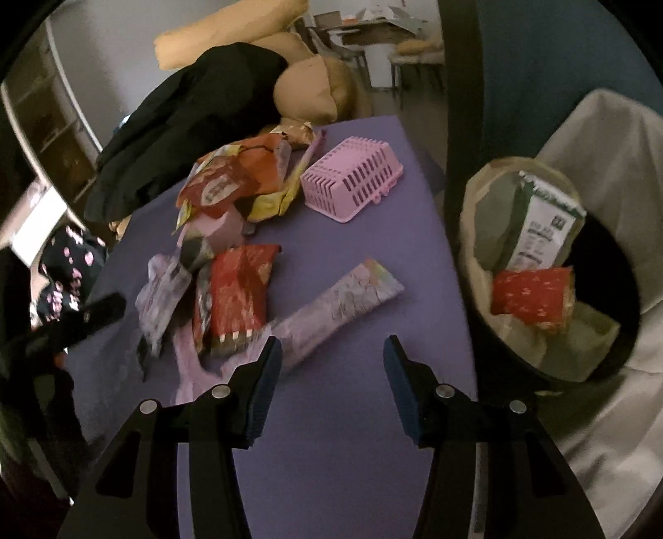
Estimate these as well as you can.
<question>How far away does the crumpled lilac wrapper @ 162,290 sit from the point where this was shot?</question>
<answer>~0.158 meters</answer>
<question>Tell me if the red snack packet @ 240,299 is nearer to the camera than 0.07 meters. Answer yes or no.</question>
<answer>no</answer>
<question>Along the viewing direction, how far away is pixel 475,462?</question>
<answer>~0.044 meters</answer>
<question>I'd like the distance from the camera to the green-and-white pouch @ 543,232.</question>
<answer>~0.193 meters</answer>
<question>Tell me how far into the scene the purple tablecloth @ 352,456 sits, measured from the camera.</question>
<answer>~0.104 meters</answer>
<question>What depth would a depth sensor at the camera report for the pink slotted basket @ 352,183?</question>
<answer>~0.188 meters</answer>
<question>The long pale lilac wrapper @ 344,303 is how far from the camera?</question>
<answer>~0.138 meters</answer>
